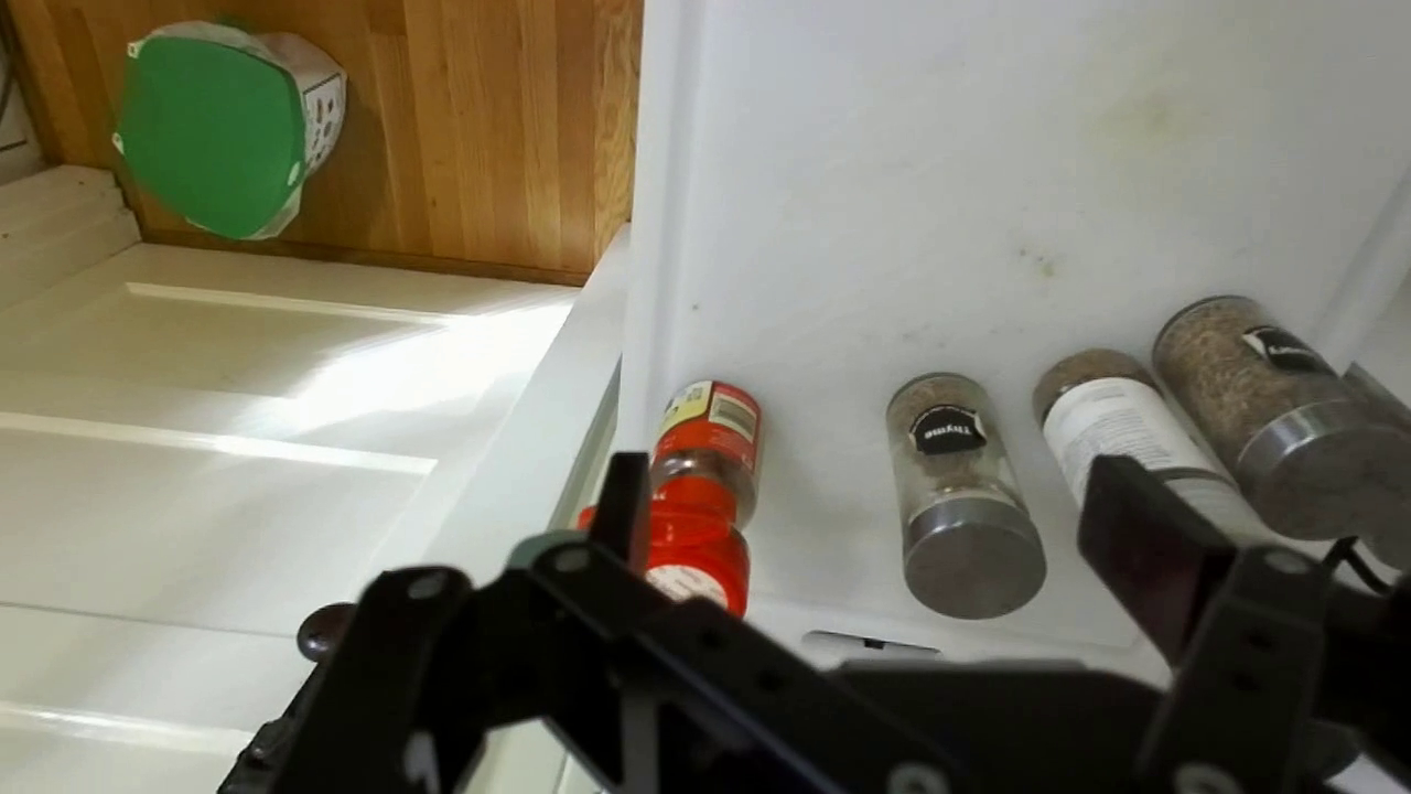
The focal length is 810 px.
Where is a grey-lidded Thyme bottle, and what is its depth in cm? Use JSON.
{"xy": [972, 549], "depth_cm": 25.4}
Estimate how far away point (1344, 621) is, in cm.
11.0
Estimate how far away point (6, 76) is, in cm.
131.4
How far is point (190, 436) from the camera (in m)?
0.962
